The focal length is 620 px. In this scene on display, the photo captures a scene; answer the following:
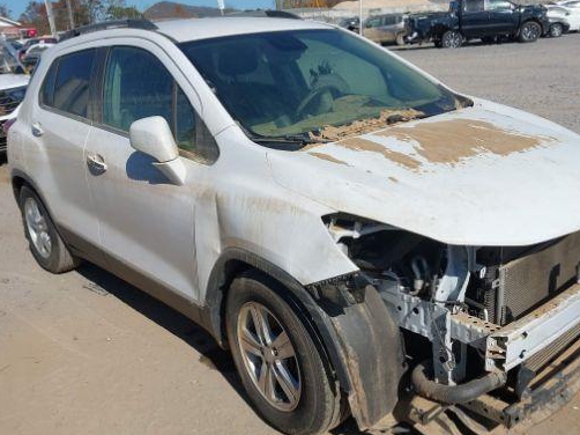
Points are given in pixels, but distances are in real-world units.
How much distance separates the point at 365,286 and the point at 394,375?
457 mm

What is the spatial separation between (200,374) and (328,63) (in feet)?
6.77

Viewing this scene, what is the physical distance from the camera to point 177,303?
142 inches

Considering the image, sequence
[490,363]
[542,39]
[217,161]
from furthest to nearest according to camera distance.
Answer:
[542,39]
[217,161]
[490,363]

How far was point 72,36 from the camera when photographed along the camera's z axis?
466 centimetres

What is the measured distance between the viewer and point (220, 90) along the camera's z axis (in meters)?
3.27

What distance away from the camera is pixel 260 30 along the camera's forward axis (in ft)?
12.8

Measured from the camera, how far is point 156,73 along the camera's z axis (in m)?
3.53

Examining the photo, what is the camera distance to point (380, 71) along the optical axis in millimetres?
4052

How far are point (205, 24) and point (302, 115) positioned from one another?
1027 mm

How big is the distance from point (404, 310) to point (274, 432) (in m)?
1.03

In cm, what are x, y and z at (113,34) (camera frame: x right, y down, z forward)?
(-113, -117, 401)

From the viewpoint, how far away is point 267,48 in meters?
3.74

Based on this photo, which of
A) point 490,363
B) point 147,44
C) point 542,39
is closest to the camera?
point 490,363

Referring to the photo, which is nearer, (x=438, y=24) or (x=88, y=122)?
(x=88, y=122)

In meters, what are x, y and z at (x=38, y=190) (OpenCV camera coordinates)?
(-1.97, -0.21, 4.89)

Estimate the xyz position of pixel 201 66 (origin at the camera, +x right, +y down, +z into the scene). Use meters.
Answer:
(-0.47, -0.81, 3.37)

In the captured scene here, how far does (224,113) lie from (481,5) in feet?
84.6

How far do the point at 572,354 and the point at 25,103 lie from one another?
4.37 metres

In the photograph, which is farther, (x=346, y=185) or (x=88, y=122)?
(x=88, y=122)

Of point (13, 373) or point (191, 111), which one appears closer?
point (191, 111)

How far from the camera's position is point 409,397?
284 cm

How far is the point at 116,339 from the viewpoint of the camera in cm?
421
